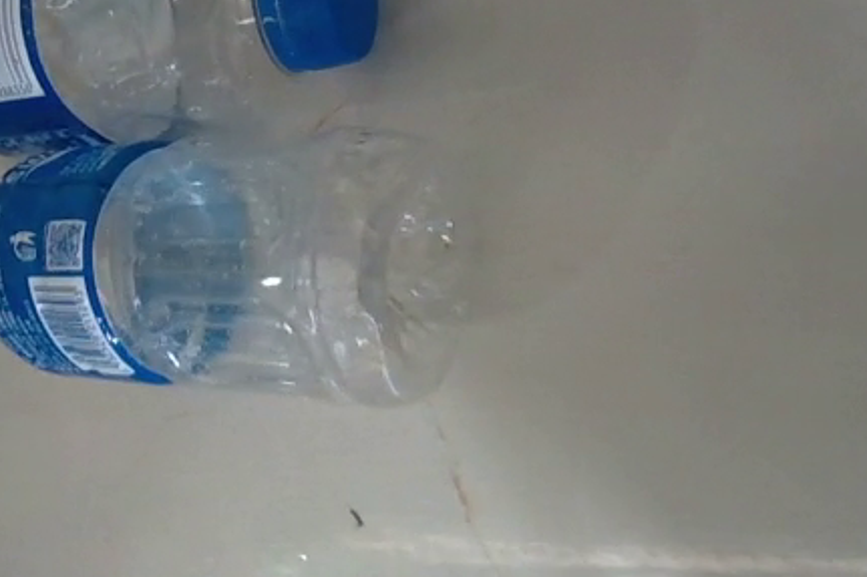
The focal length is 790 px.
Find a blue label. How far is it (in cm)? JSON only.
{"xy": [35, 224], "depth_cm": 18.8}
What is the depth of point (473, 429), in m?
0.21
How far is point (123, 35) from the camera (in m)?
0.18
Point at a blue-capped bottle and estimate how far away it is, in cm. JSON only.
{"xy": [75, 29], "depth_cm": 18.4}
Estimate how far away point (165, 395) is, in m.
0.26
